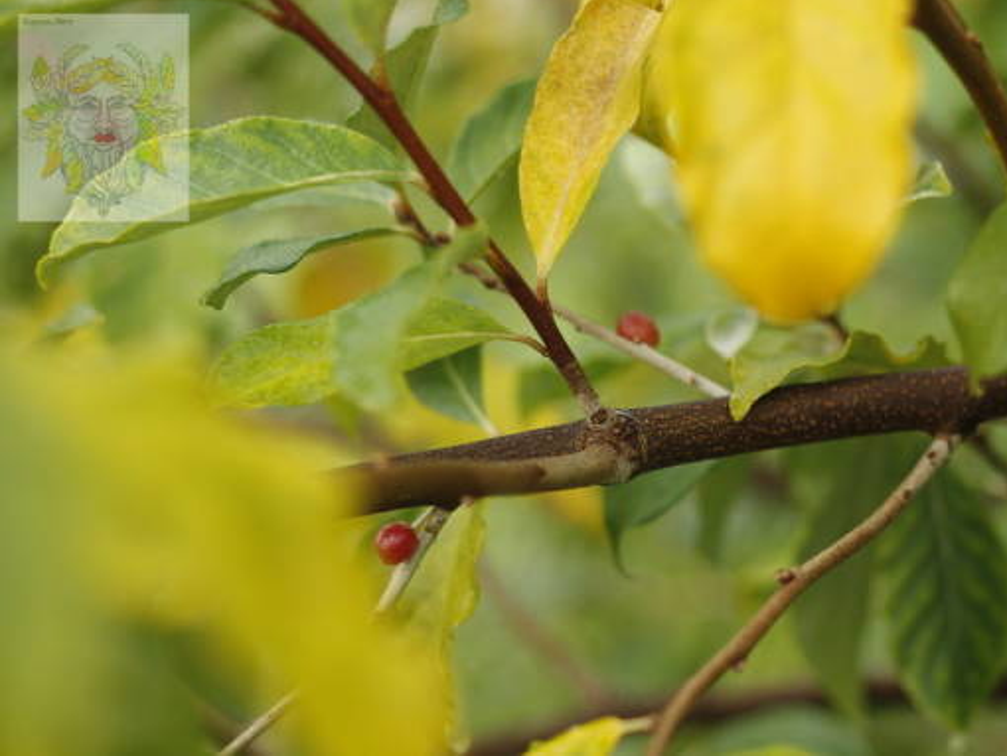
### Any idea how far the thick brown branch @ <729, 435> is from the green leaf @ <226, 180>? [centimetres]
about 9.5cm

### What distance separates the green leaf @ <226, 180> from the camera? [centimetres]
about 32.3cm

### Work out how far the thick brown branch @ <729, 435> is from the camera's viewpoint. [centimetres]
about 34.5cm

